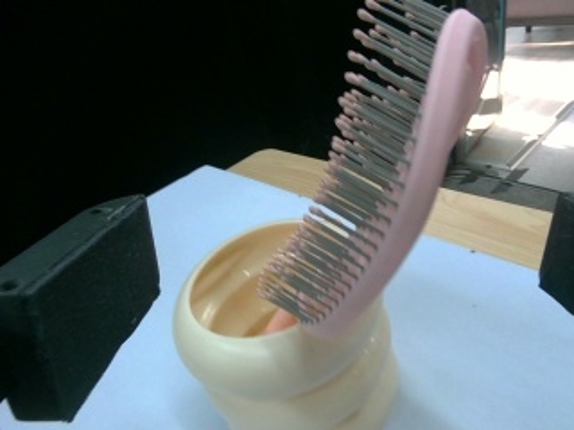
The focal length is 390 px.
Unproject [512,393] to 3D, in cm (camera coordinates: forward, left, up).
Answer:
(20.4, -12.5, -9.9)

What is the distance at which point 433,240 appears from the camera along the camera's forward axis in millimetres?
322

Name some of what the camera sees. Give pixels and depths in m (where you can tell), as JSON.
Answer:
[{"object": "hairbrush", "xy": [390, 169]}, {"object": "holder", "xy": [282, 368], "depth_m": 0.155}]

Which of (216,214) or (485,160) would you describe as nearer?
(216,214)

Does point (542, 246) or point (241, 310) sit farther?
point (542, 246)

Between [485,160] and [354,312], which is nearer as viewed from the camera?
[354,312]

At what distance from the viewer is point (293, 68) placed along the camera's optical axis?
3.725 ft

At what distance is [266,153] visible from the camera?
610mm

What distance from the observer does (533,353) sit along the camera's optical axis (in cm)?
21.8

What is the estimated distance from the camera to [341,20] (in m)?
1.15

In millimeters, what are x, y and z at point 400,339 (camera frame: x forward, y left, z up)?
(252, -76, -83)

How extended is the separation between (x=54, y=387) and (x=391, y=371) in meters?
0.18

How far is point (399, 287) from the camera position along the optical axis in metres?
0.29

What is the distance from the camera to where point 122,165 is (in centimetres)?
109.7

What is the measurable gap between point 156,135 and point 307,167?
28.38 inches

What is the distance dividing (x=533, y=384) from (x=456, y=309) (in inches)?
2.58

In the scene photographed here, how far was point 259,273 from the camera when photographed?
0.754 feet

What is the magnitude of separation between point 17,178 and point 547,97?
8.046ft
